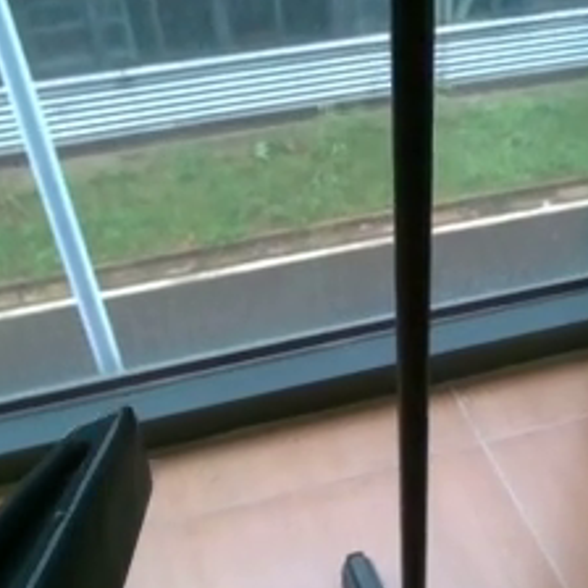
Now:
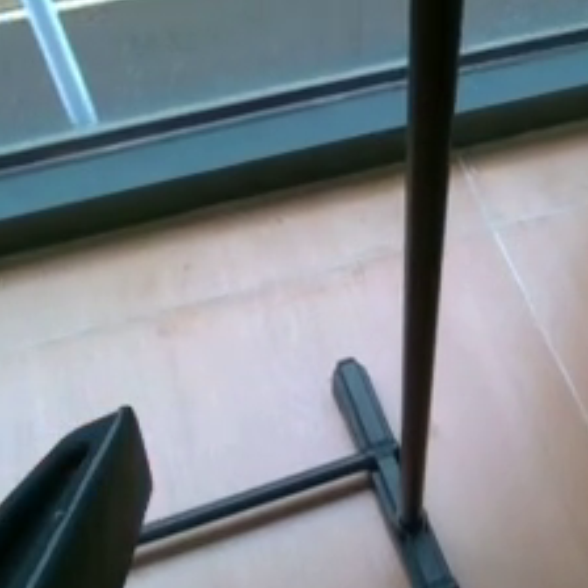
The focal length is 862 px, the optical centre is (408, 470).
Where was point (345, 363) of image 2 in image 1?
[353, 556]
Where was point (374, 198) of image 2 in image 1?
[378, 421]
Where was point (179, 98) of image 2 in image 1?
[213, 345]
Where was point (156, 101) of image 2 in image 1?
[193, 347]
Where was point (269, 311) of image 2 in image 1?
[285, 515]
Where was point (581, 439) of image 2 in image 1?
out of view
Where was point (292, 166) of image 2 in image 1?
[308, 396]
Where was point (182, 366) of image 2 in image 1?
[206, 563]
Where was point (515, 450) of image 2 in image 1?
out of view
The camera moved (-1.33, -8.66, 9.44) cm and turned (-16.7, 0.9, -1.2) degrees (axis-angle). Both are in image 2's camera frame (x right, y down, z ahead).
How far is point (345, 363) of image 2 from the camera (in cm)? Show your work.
Same point in image 1: (353, 556)
Lens distortion: small
Without the rotation = (353, 556) rotated by (16.7, -0.9, 1.2) degrees = (339, 301)
Parallax in y = 301 - 363 = -62 px
Pixels from centre = 301 - 470 = -169 px
Depth = (focal length * move down - pixels from centre * move ahead) / parallax = (862 * (-8.66) - (-169) * 9.44) / (-62) = (-7464.92 - (-1595.36)) / (-62) = -5869.56 / (-62) = 94.7 cm
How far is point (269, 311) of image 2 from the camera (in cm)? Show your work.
Same point in image 1: (285, 515)
Lens distortion: small
Without the rotation = (285, 515) rotated by (16.7, -0.9, 1.2) degrees = (269, 257)
Parallax in y = 257 - 311 = -54 px
Pixels from centre = 257 - 470 = -213 px
Depth = (focal length * move down - pixels from centre * move ahead) / parallax = (862 * (-8.66) - (-213) * 9.44) / (-54) = (-7464.92 - (-2010.72)) / (-54) = -5454.2 / (-54) = 101.0 cm
